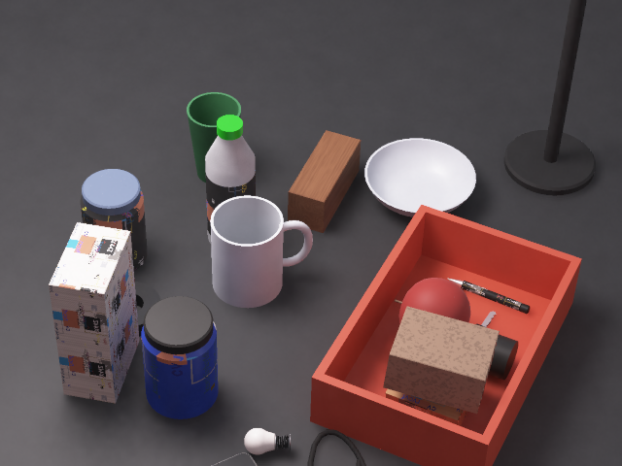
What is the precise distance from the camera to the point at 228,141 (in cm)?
175.7

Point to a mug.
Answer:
[252, 263]

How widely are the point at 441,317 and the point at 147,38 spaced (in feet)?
2.372

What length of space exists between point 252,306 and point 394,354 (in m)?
0.246

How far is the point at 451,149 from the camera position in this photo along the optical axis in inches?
76.91

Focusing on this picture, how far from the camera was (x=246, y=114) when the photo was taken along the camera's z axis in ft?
6.715

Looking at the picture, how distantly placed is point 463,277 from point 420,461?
285mm

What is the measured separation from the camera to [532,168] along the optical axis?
77.23 inches

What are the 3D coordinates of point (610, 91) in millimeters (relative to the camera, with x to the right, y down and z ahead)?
(410, -194, 2099)

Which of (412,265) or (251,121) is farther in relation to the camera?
(251,121)

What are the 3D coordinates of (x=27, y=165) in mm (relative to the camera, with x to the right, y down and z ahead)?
(-363, -86, 1963)

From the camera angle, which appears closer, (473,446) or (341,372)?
(473,446)

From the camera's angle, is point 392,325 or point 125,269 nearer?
point 125,269

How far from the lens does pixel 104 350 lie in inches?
64.09

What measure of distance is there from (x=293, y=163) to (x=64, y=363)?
465mm

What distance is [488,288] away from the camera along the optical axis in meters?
1.823

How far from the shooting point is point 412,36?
2.178 m

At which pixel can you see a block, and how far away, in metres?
(324, 181), 1.876 metres

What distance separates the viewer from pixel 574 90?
2099mm
